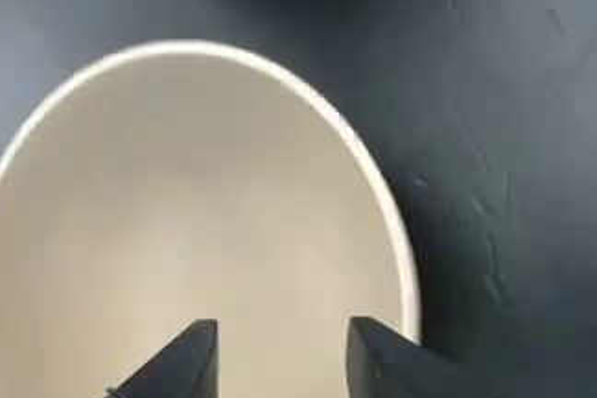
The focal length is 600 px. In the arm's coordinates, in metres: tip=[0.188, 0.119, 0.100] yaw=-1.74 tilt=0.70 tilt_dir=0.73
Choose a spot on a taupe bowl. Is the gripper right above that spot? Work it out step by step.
Taupe bowl: pixel (183, 257)
Spot straight below the gripper: (434, 310)
Error right in the image: about -0.086 m
Error up in the image: about 0.018 m
Image right, in the arm's axes = (cos(yaw), sin(yaw)) = (cos(-1.74), sin(-1.74)) = (-0.168, -0.986)
Image up, in the arm's axes = (-sin(yaw), cos(yaw)) = (0.986, -0.168)
Move = error right * image right + error up * image up = -0.086 * (-0.168, -0.986) + 0.018 * (0.986, -0.168) = (0.032, 0.082) m
New position = tip + move = (0.188, 0.119) + (0.032, 0.082) = (0.220, 0.201) m
Distance to move = sqrt(0.032^2 + 0.082^2) = 0.088 m
Lined up (within 0.02 m)? 0.088 >= 0.02, so no
